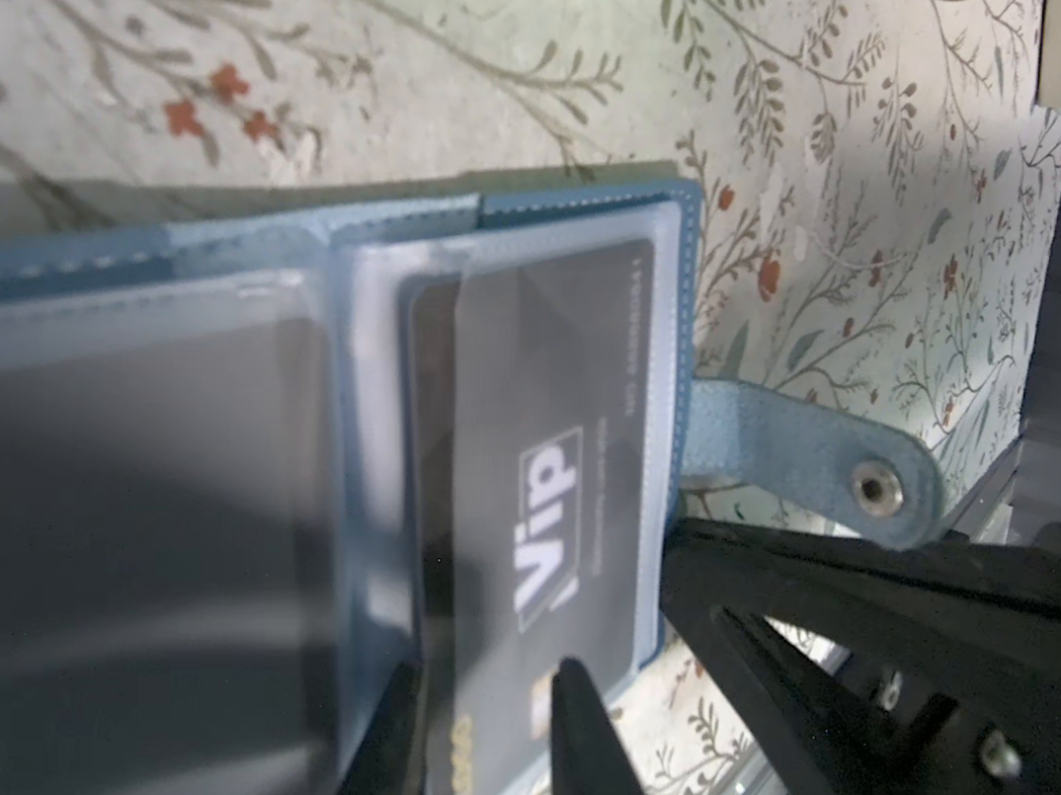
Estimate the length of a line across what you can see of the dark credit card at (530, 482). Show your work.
Actual span ≈ 8.3 cm
Opposite edges: (530, 264), (530, 765)
Span in the image = 765 - 264 = 501 px
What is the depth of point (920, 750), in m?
0.132
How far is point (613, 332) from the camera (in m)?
0.113
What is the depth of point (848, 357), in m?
0.223
